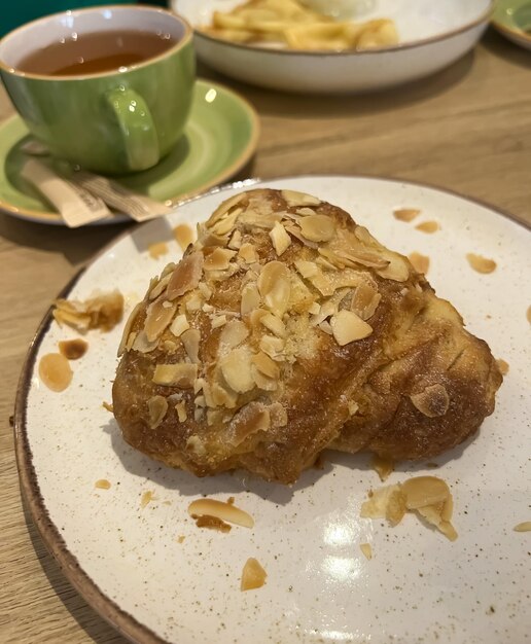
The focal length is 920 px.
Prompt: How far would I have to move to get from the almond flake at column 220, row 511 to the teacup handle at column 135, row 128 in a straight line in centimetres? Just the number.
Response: 18.5

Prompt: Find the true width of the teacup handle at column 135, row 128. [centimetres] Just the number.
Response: 1.5

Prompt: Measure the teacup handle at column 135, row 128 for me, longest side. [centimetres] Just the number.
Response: 3.7

